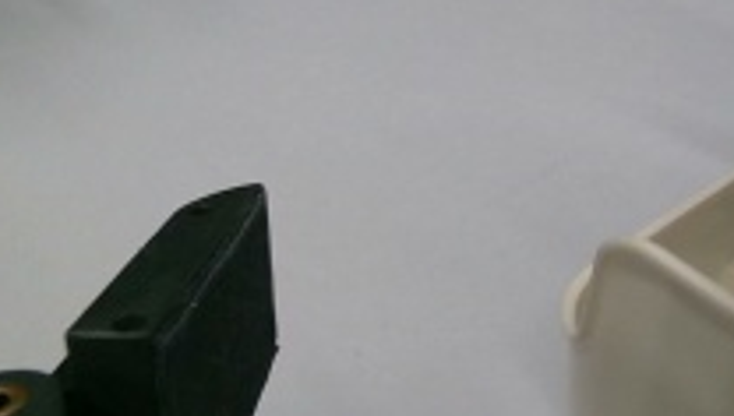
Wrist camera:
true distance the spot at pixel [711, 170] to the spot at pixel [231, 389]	25.9 cm
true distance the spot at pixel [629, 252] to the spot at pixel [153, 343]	9.2 cm
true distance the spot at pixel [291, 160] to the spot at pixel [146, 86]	9.6 cm
